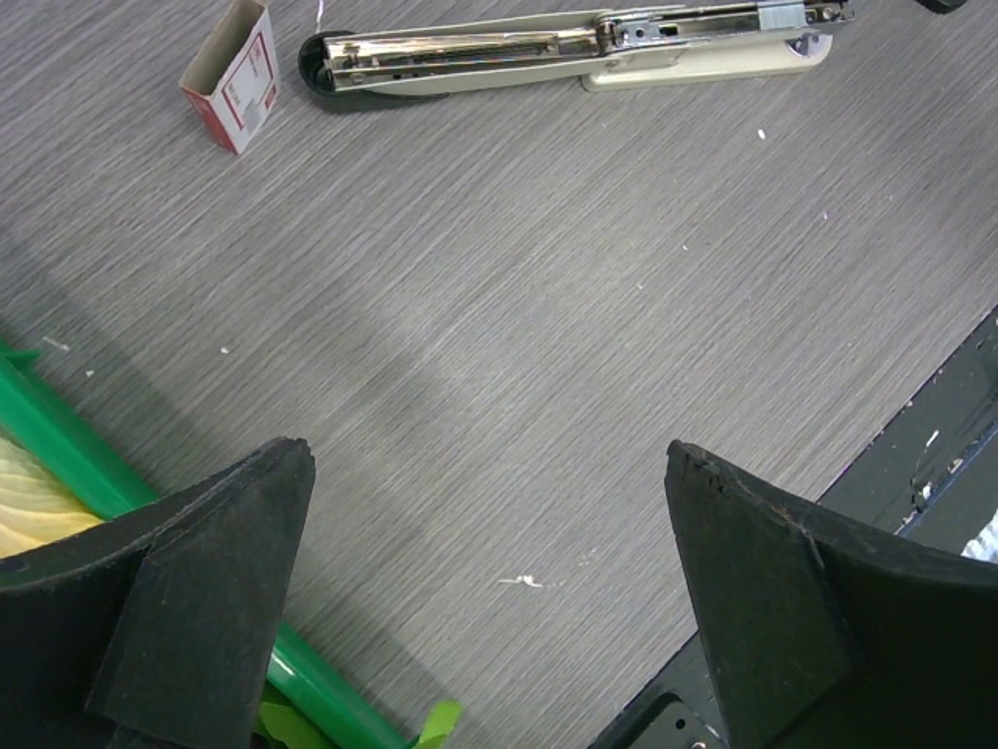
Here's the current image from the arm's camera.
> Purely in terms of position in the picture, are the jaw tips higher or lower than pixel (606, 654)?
Higher
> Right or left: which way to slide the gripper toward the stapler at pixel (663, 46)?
Right
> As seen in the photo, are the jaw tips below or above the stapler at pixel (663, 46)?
Below
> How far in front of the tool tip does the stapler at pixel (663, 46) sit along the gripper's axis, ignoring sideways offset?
231 mm
